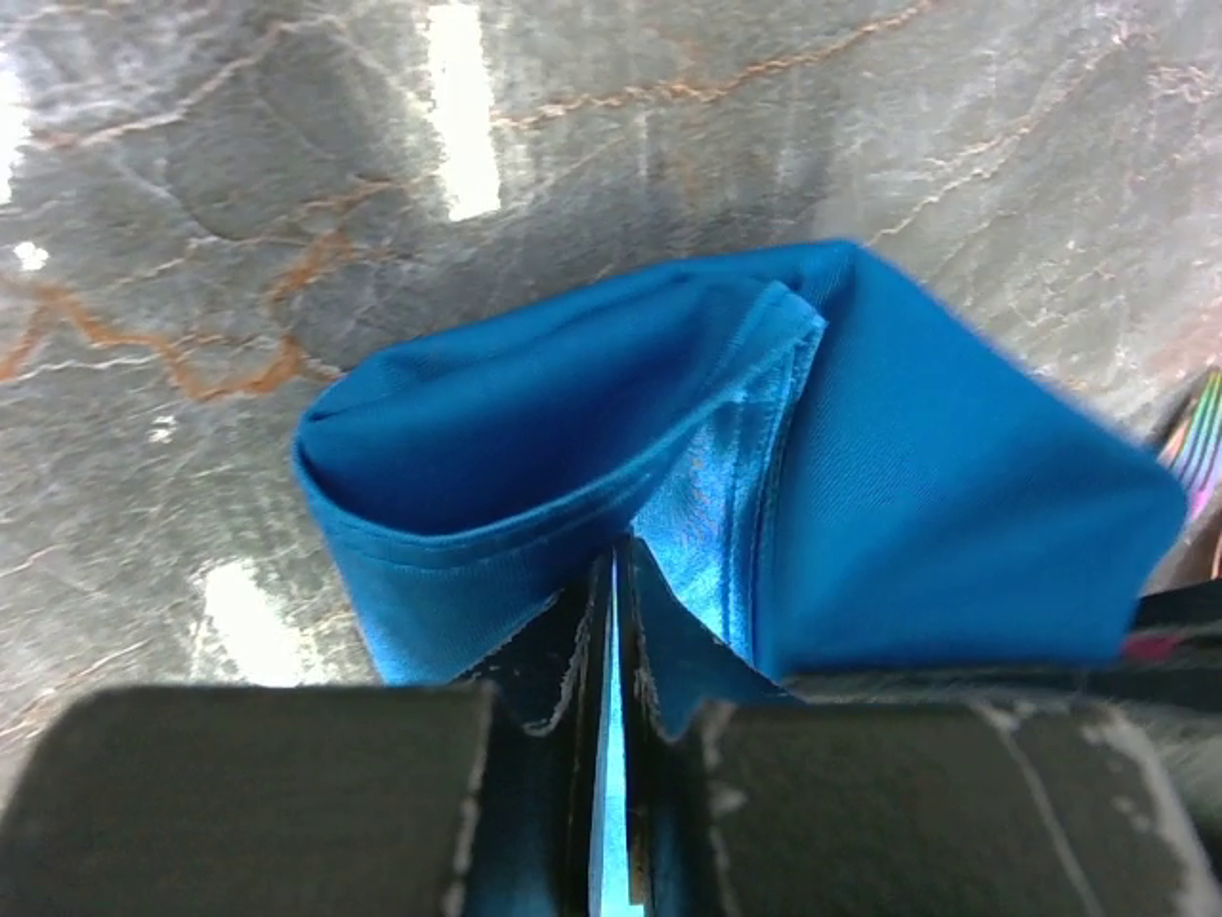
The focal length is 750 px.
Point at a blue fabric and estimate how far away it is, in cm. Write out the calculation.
Position in the image: (850, 488)
Edges: (301, 484), (1127, 444)
Size in pixels = √((1127 - 301)² + (484 - 444)²) = 827 px
Actual size ≈ 12.7 cm
Depth = focal length · actual size / size in pixels = 750 · 12.7 / 827 = 11.5 cm
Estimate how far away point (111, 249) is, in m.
0.09
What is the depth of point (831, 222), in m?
0.13
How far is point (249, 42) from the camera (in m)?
0.08
